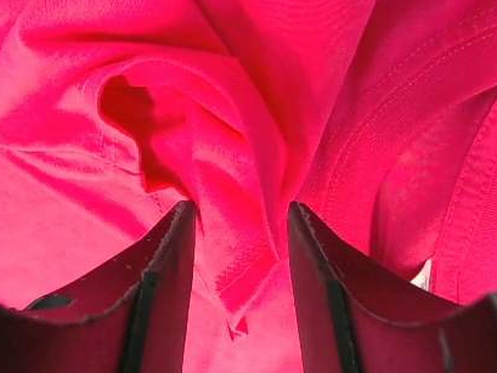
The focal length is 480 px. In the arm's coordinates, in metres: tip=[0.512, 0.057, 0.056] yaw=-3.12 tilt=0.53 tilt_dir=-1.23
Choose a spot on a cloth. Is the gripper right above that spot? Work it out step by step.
Cloth: at (357, 34)
Going straight down, the gripper lands at: (249, 187)
Error right in the image: about 0.033 m
Error up in the image: about 0.052 m
Image right, in the arm's axes = (cos(yaw), sin(yaw)) = (cos(-3.12), sin(-3.12)) = (-1.000, -0.022)
Image up, in the arm's axes = (-sin(yaw), cos(yaw)) = (0.022, -1.000)
Move = error right * image right + error up * image up = 0.033 * (-1.000, -0.022) + 0.052 * (0.022, -1.000) = (-0.032, -0.053) m
New position = tip + move = (0.512, 0.057) + (-0.032, -0.053) = (0.480, 0.004) m
Length of the move = sqrt((-0.032)^2 + (-0.053)^2) = 0.062 m
Lined up (within 0.02 m)? 0.062 >= 0.02, so no
